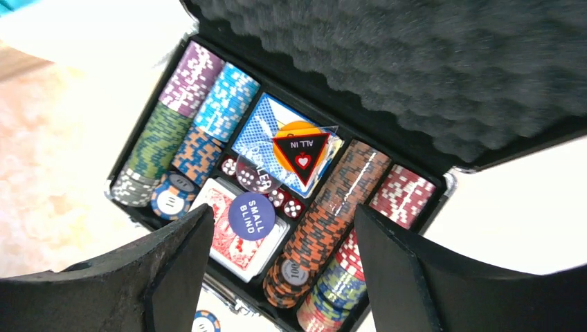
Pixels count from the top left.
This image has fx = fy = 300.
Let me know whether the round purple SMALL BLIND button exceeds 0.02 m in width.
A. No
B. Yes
B.
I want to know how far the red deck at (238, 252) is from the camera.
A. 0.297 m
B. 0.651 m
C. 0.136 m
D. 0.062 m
A.
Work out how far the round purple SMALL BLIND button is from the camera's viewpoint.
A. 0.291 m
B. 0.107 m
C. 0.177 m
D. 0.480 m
A.
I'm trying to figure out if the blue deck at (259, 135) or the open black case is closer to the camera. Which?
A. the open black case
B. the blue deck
A.
